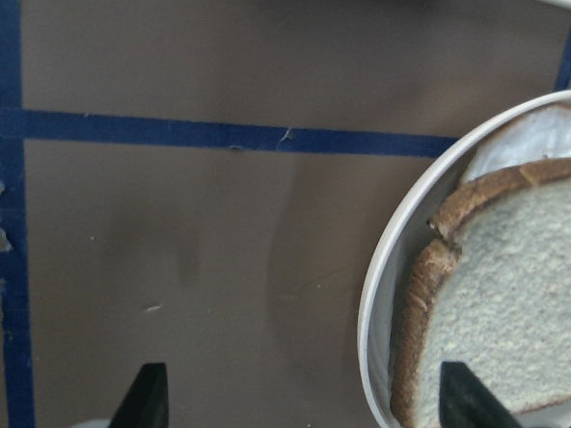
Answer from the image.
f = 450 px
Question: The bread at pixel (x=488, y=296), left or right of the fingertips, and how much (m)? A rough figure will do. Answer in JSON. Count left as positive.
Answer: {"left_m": -0.08}

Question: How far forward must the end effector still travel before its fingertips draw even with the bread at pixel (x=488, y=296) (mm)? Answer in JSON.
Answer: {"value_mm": 33}

